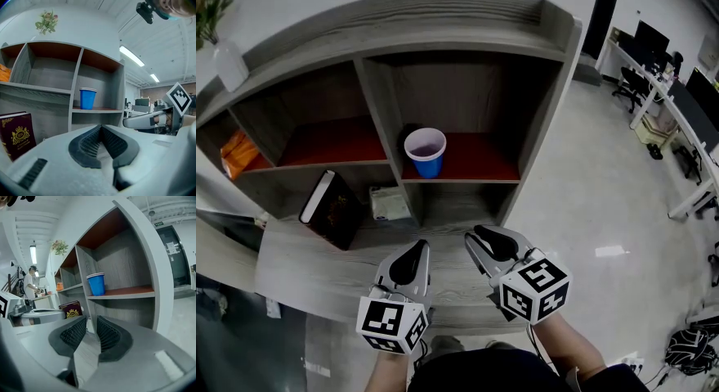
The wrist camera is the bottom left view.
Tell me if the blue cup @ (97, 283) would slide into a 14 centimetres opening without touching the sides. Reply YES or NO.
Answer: YES.
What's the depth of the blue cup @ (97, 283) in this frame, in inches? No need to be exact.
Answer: 9 inches.
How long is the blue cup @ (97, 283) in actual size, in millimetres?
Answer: 88 millimetres.
